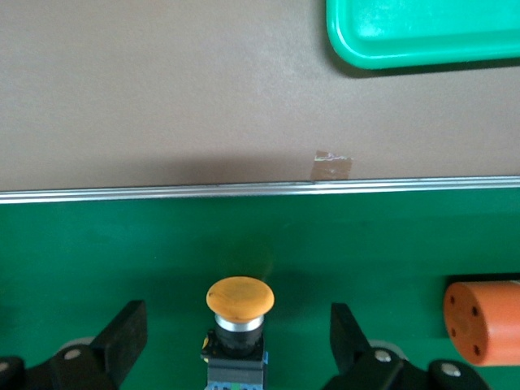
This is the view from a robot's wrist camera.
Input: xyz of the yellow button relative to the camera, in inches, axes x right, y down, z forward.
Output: (-0.5, 2.3, 7.1)
